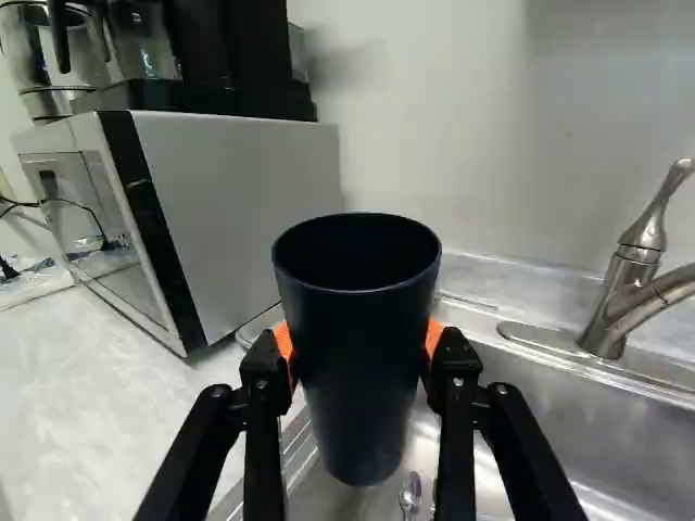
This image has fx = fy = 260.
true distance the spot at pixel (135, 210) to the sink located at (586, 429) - 64.2 cm.
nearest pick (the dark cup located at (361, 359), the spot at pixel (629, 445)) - The dark cup located at (361, 359).
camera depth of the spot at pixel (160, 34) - 35.6 cm.
